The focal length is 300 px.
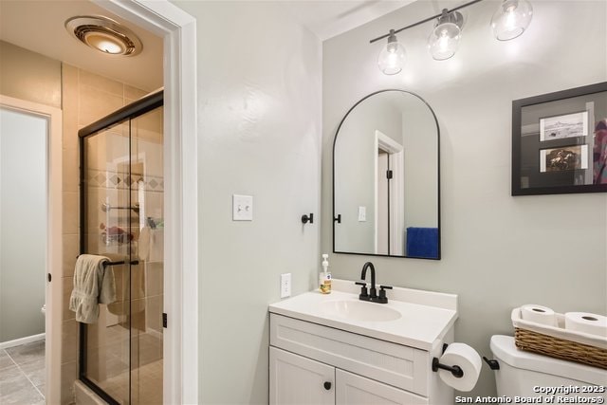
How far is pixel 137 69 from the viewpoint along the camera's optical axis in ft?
7.42

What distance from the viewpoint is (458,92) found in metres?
1.54

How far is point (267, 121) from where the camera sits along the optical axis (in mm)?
1578

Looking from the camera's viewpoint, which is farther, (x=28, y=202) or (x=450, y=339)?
(x=28, y=202)

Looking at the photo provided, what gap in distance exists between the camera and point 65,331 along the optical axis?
7.07 feet

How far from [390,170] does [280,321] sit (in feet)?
3.36

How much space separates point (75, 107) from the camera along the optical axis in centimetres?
222

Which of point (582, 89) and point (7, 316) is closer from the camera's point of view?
point (582, 89)

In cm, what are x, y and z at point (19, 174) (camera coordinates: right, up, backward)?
(-306, 31, -324)

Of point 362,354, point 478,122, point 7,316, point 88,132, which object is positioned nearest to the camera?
point 362,354

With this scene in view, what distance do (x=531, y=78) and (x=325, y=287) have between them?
1.46 meters

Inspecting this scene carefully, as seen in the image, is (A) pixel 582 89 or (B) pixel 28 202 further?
(B) pixel 28 202

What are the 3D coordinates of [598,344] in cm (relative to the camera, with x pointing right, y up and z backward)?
(100, -48, -101)

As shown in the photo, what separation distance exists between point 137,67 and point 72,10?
0.66m

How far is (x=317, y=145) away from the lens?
1974 mm

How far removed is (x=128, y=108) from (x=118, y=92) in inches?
31.4

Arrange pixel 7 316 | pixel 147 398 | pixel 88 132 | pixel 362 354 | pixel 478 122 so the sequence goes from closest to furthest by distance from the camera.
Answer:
pixel 362 354
pixel 478 122
pixel 147 398
pixel 88 132
pixel 7 316

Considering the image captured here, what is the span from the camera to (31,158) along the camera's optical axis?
3320mm

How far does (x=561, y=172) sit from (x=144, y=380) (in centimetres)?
240

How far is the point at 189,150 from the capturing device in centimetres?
118

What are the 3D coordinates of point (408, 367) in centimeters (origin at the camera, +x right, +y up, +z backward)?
(39, -62, -113)

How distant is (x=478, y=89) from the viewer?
4.88ft

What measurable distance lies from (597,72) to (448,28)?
62 centimetres
